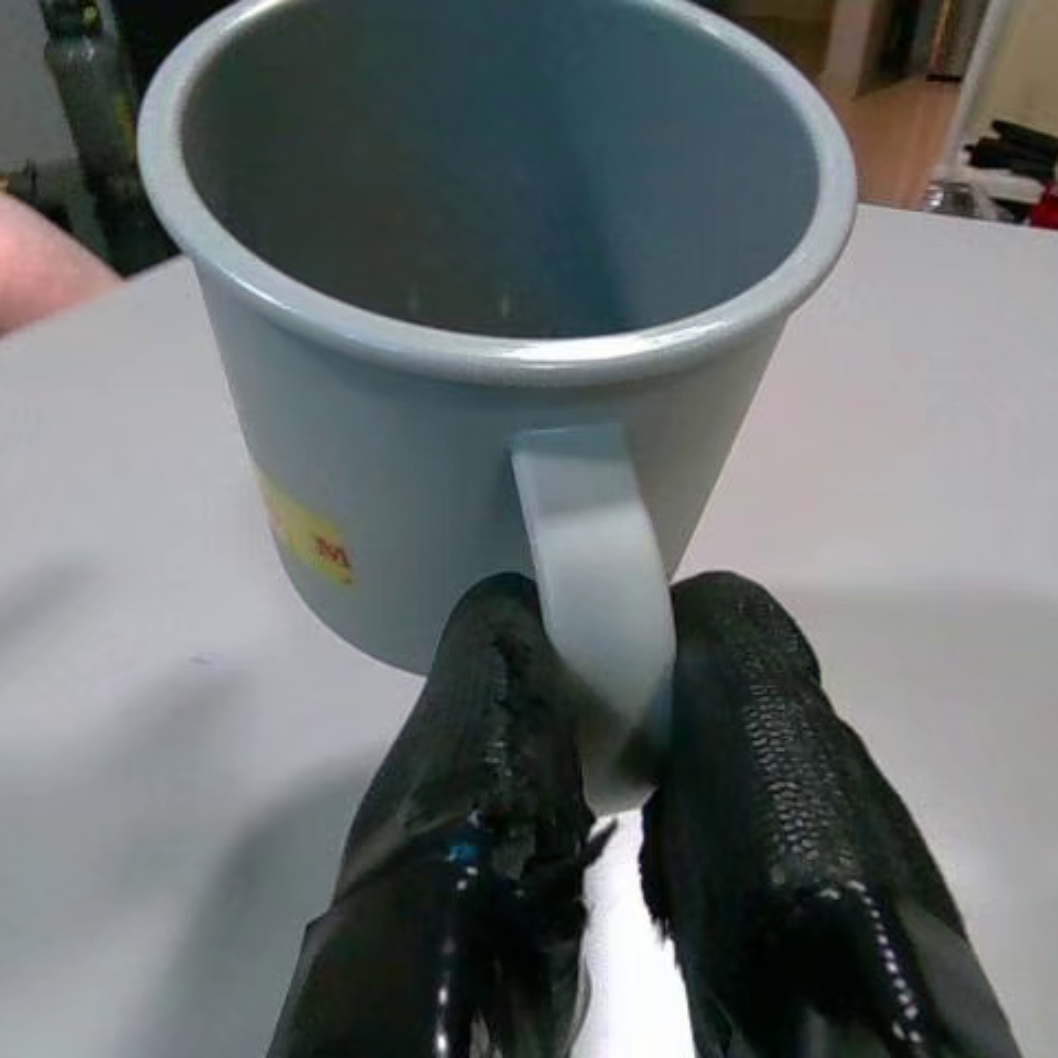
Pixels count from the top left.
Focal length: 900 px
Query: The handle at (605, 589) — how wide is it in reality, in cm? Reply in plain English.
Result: The real-world width of the handle at (605, 589) is close to 1.1 centimetres.
